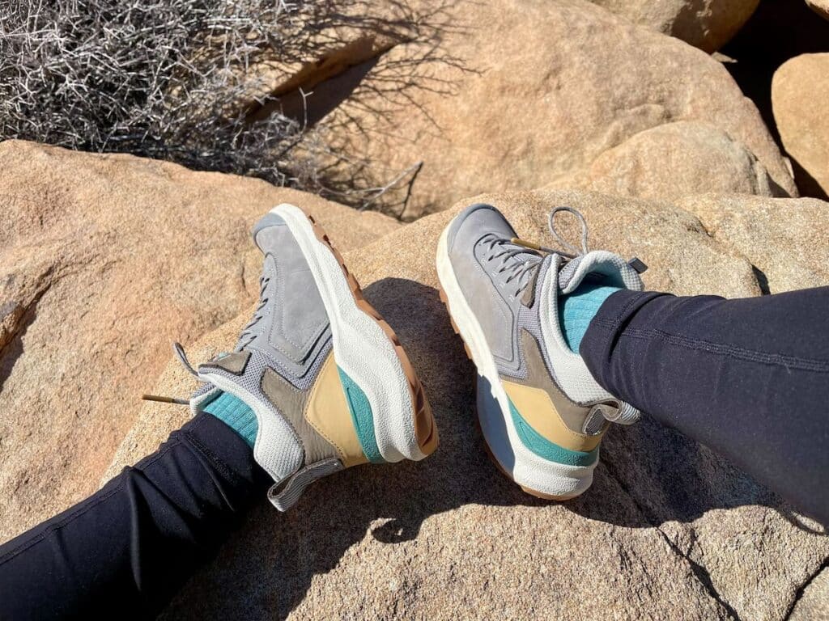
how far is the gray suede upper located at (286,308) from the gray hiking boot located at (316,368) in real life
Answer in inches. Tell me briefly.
Just about 3.1 inches.
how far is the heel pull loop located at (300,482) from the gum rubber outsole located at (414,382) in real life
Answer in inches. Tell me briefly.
Just about 5.4 inches.
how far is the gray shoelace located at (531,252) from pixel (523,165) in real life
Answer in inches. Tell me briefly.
Just about 19.5 inches.
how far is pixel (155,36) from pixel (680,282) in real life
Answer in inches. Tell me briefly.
Just about 32.3 inches.
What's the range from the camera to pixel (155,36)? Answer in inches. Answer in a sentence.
It's 51.8 inches away.
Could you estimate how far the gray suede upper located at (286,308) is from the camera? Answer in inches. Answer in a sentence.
It's about 35.2 inches away.
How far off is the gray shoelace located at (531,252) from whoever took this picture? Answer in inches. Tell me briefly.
Close to 39.3 inches.
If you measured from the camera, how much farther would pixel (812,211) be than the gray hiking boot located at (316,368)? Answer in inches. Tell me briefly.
Just about 13.6 inches.
